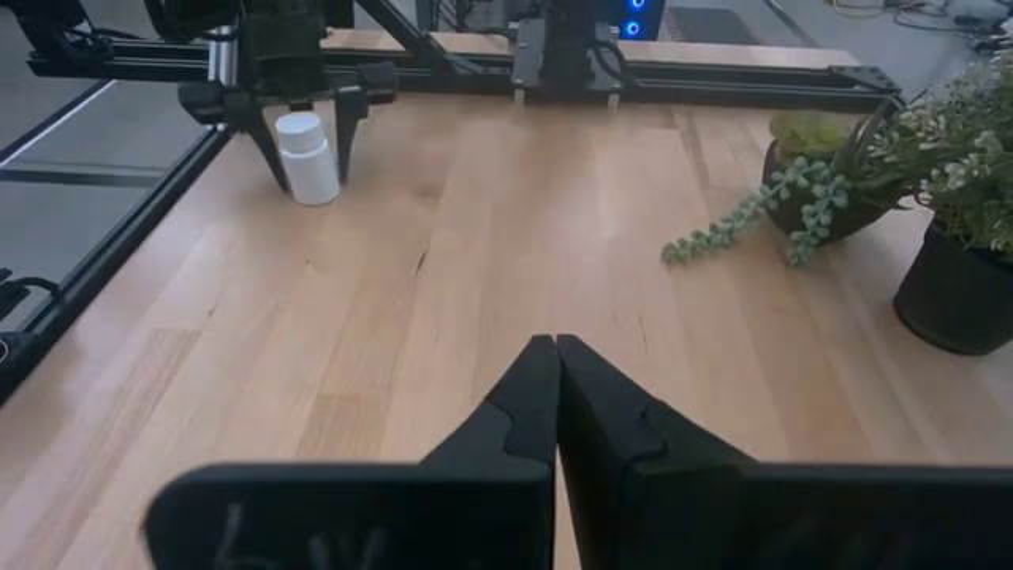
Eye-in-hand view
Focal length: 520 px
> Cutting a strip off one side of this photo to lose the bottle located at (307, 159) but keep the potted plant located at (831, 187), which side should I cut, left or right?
left
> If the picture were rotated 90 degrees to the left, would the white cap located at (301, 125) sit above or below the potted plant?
below
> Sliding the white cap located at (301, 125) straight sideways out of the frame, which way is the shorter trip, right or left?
left
